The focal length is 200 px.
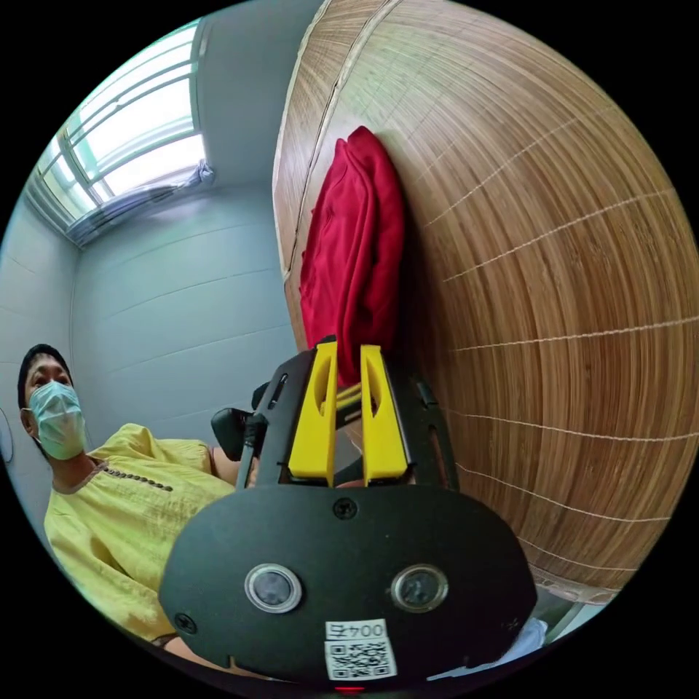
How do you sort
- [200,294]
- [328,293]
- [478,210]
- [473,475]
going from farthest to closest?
[200,294] → [328,293] → [473,475] → [478,210]

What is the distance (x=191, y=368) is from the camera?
113.7 cm

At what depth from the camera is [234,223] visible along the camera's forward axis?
1.26m

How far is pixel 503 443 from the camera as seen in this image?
5.17 inches

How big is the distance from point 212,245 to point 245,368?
1.00m

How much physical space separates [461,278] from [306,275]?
19.70 inches

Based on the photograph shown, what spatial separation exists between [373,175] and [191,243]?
176.6 cm

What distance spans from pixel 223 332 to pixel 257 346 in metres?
0.27

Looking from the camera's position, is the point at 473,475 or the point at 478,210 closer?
the point at 478,210

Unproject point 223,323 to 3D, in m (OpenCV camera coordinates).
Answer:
(-0.911, -0.205, 1.239)

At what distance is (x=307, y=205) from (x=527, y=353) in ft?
1.90

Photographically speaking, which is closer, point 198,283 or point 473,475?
point 473,475

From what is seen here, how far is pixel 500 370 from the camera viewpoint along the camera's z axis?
0.425 feet

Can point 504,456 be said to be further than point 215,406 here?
No

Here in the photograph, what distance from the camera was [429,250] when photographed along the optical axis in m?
0.17

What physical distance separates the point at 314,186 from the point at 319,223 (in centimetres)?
12.1

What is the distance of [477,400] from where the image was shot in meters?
0.15

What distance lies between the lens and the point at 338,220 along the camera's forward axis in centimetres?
28.4

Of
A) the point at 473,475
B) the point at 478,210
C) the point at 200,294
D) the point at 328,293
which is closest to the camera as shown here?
the point at 478,210

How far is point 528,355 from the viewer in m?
0.11

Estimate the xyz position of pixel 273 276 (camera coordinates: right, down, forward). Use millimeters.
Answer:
(-599, -573, 1378)

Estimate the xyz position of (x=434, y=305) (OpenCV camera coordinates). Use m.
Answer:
(0.078, -0.045, 0.180)

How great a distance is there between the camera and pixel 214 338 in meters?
1.21
